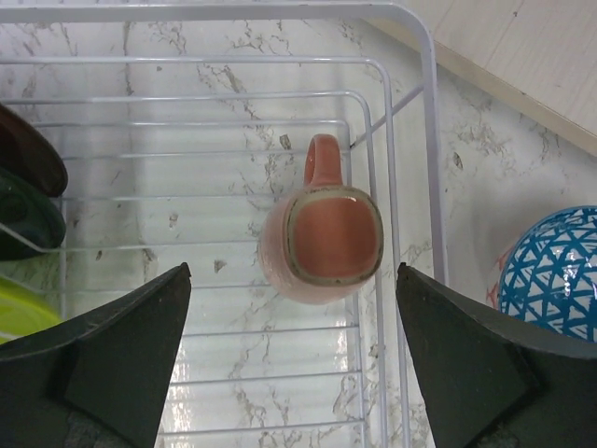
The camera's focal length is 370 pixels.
depth order the pink mug at <322, 233> vs point <310, 33> - farther = point <310, 33>
est. distance the small blue patterned dish at <555, 271> to point <48, 417> (inches) = 12
camera-to-small blue patterned dish at <555, 271> distance (inches) = 10
point <454, 186>/point <48, 417> farther from lens = point <454, 186>
est. distance the pink mug at <322, 233> to point <518, 16> (inches) = 7
deeper of point <170, 68> and point <518, 16> = point <170, 68>
